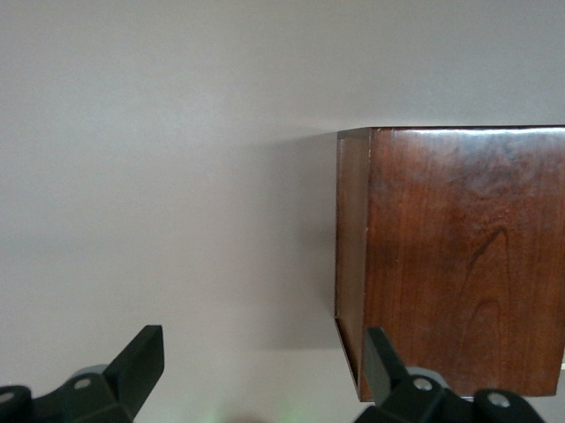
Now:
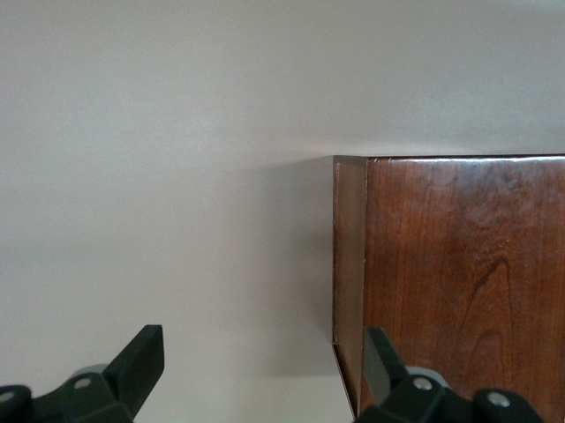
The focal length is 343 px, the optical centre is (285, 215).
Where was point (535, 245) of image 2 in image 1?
[534, 215]
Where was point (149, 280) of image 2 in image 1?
[157, 254]
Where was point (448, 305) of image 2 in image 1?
[447, 273]
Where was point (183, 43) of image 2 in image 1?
[188, 18]
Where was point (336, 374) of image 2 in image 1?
[339, 347]
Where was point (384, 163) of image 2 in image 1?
[387, 133]
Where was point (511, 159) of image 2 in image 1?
[512, 131]
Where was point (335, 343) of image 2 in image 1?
[338, 317]
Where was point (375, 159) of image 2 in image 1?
[378, 129]
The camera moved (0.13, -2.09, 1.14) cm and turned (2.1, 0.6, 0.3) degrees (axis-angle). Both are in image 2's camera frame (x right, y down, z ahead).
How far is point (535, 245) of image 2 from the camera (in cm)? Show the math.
Same point in image 1: (534, 215)
Lens distortion: small
Corrected for the turn = (534, 215) rotated by (-2.1, -0.6, -0.3) degrees = (529, 226)
Parallax in y = 226 - 245 = -19 px
Pixels from centre = 226 - 215 = 11 px
Depth = (focal length * move down - pixels from centre * move ahead) / parallax = (343 * (-2.09) - 11 * 1.14) / (-19) = (-716.87 - 12.54) / (-19) = -729.41 / (-19) = 38.4 cm
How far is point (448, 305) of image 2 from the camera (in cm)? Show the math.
Same point in image 1: (447, 273)
Lens distortion: small
Corrected for the turn = (447, 273) rotated by (-2.1, -0.6, -0.3) degrees = (444, 285)
Parallax in y = 285 - 305 = -20 px
Pixels from centre = 285 - 215 = 70 px
Depth = (focal length * move down - pixels from centre * move ahead) / parallax = (343 * (-2.09) - 70 * 1.14) / (-20) = (-716.87 - 79.8) / (-20) = -796.67 / (-20) = 39.8 cm
